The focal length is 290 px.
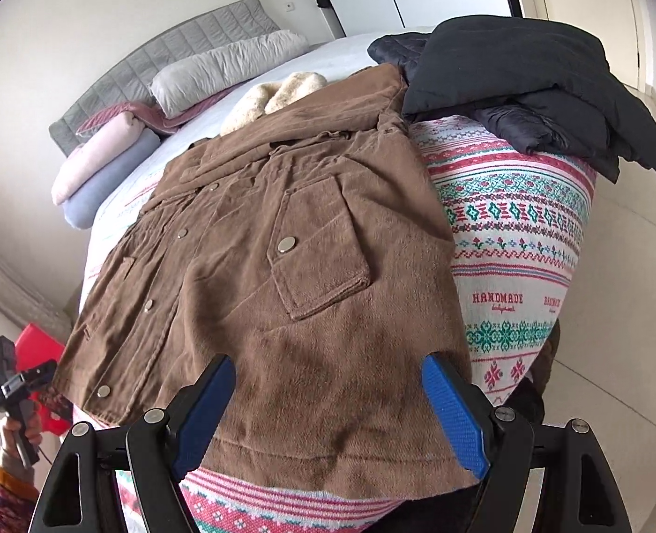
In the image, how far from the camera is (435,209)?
18.9 centimetres

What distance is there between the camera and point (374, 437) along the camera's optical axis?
0.110 meters

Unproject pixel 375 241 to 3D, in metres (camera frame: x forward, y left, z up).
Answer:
(0.175, -0.029, 0.015)

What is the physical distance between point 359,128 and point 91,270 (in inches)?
26.97

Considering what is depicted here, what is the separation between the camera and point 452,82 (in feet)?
0.724

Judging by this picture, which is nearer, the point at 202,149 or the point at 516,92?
the point at 516,92

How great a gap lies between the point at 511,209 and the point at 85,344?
0.559 m

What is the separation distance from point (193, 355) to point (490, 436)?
0.164 m

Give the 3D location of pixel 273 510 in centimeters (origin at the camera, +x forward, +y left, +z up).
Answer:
(11.4, 3.0, -13.1)

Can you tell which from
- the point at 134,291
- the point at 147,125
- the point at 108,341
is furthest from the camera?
the point at 147,125

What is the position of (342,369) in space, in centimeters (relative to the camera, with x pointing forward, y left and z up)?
(13.4, -0.7, -5.0)

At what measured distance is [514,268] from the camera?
0.171m

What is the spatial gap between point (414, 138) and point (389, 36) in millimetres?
485

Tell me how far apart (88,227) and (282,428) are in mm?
1635

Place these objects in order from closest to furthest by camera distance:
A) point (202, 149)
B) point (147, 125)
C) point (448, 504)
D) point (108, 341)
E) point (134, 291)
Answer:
point (448, 504) → point (108, 341) → point (134, 291) → point (202, 149) → point (147, 125)

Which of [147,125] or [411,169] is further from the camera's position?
[147,125]

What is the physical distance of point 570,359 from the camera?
1.365 feet

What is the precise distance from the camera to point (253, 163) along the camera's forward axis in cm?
40.3

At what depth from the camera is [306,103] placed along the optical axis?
47.4 cm

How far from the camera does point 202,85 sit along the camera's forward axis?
122.3 centimetres

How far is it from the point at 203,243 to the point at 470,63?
34.2 centimetres

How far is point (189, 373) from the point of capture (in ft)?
0.623

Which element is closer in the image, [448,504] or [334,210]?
[448,504]
